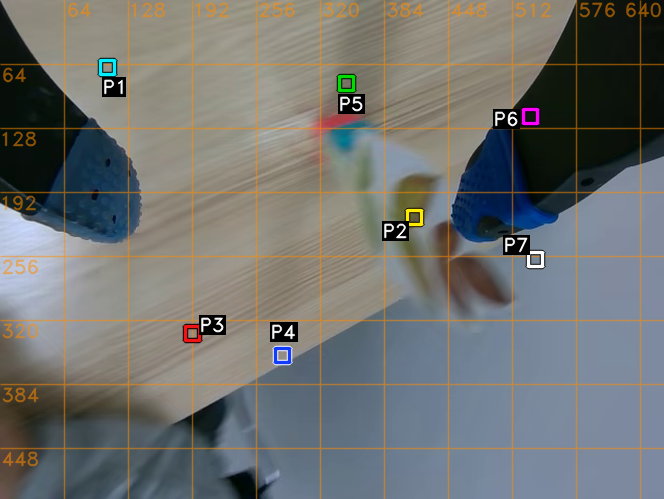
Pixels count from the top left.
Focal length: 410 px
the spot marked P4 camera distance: 44.3 cm.
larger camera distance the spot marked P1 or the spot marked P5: The spot marked P5.
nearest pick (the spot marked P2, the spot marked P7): The spot marked P2.
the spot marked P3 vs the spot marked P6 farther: The spot marked P3.
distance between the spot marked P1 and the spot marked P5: 16.0 cm.
